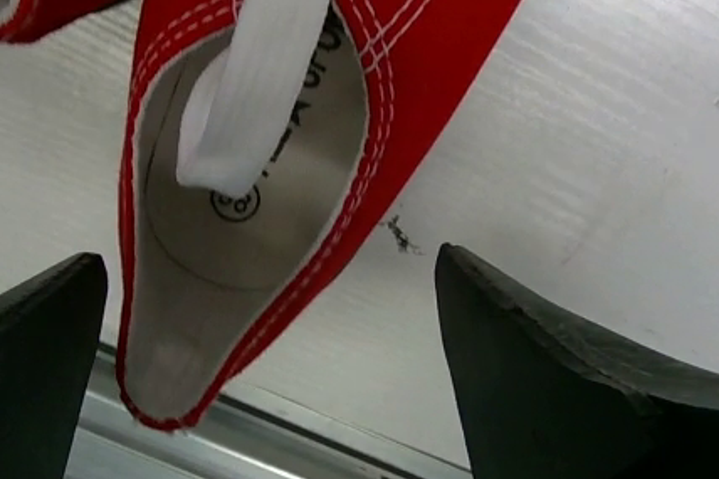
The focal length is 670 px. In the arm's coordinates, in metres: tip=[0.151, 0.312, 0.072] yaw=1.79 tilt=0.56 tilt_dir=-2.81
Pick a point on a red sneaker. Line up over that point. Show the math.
Red sneaker: pixel (407, 47)
Spot straight below the gripper: (268, 265)
Error right in the image: about 0.027 m
Error up in the image: about 0.049 m
Image right, in the arm's axes = (cos(yaw), sin(yaw)) = (cos(1.79), sin(1.79)) = (-0.217, 0.976)
Image up, in the arm's axes = (-sin(yaw), cos(yaw)) = (-0.976, -0.217)
Move = error right * image right + error up * image up = 0.027 * (-0.217, 0.976) + 0.049 * (-0.976, -0.217) = (-0.054, 0.016) m
New position = tip + move = (0.151, 0.312) + (-0.054, 0.016) = (0.097, 0.328) m
Distance to move = sqrt((-0.054)^2 + 0.016^2) = 0.056 m
Lined up before moving (within 0.02 m)? 0.056 >= 0.02, so no
